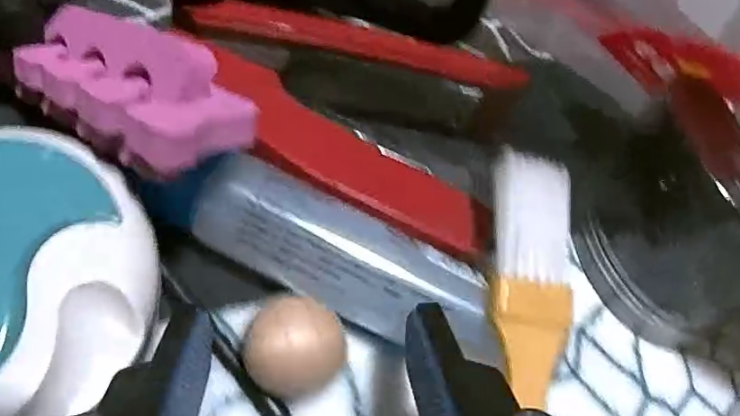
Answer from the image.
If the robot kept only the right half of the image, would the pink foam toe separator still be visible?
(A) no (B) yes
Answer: (A) no
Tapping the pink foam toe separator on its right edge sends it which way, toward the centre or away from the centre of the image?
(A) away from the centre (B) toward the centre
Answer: (A) away from the centre
